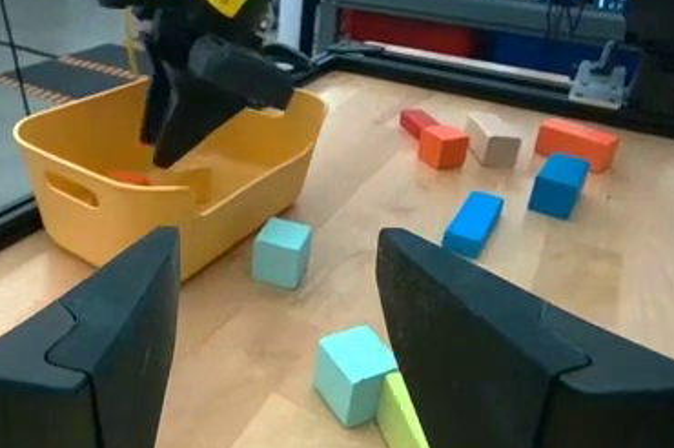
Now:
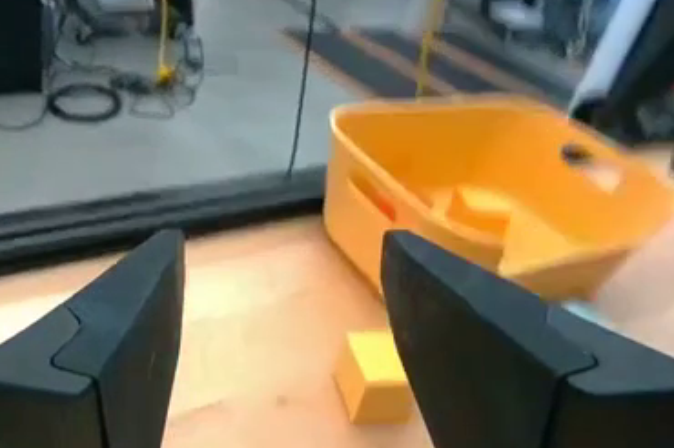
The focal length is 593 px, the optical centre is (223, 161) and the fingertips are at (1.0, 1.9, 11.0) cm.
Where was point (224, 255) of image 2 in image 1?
out of view
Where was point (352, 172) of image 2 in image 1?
[48, 174]
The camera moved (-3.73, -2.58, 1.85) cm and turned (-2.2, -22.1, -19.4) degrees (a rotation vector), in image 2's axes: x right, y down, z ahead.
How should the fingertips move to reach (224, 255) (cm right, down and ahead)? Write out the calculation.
Same point in image 1: out of view, so can't triangulate
Estimated depth ≈ 37.3 cm
Right of the camera = (x - centre x) · depth / focal length = (224 - 223) · 37.3 / 593 = 0.1 cm
Down from the camera = (y - centre y) · depth / focal length = (255 - 161) · 37.3 / 593 = 5.9 cm
From the fingertips = (right, down, depth) - fingertips = (0.1, 5.9, 37.3) - (1.0, 1.9, 11.0) = (-0.9, 4.0, 26.3) cm
If I closed now, would that point be between the fingertips? no
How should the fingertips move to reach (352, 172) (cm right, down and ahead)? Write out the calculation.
Same point in image 1: (48, 174)
Lens distortion: small
With the camera's turn undone = (48, 174) rotated by (2.2, 22.1, 19.4) degrees = (287, 132)
Disparity in x = 287 - 352 = -65 px
Pixels from centre = 287 - 223 = 64 px
Depth = (focal length · move right - pixels from centre · move ahead) / disparity = (593 · (-3.73) - 64 · 1.85) / (-65) = (-2211.89 - 118.4) / (-65) = -2330.29 / (-65) = 35.9 cm
Right of the camera = (x - centre x) · depth / focal length = (352 - 223) · 35.9 / 593 = 7.8 cm
Down from the camera = (y - centre y) · depth / focal length = (172 - 161) · 35.9 / 593 = 0.7 cm
From the fingertips = (right, down, depth) - fingertips = (7.8, 0.7, 35.9) - (1.0, 1.9, 11.0) = (6.8, -1.2, 24.9) cm
If I closed now, would that point be between the fingertips? no
